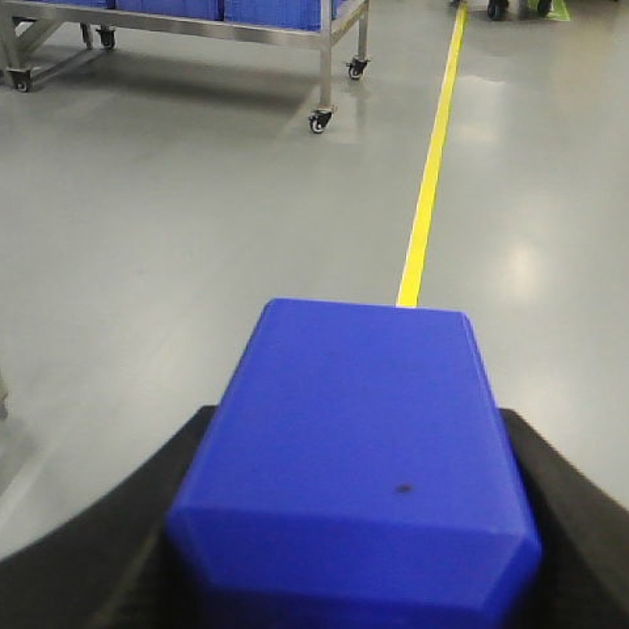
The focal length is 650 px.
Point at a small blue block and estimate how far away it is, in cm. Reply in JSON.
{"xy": [350, 498], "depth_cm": 8.5}
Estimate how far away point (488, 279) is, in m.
1.915
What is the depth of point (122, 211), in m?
2.136
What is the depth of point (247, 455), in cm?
9.3
